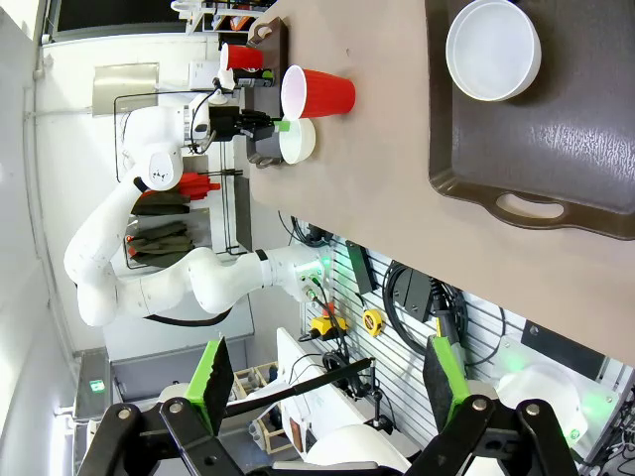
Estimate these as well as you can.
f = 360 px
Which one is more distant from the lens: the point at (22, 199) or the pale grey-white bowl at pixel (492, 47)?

point at (22, 199)

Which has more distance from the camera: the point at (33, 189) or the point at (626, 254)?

point at (33, 189)

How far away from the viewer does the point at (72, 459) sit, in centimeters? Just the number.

250.8

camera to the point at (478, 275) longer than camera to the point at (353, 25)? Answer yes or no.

No

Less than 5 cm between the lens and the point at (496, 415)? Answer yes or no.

No

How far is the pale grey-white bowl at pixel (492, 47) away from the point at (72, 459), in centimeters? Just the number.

415.3

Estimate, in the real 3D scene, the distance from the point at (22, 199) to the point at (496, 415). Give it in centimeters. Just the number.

420.6

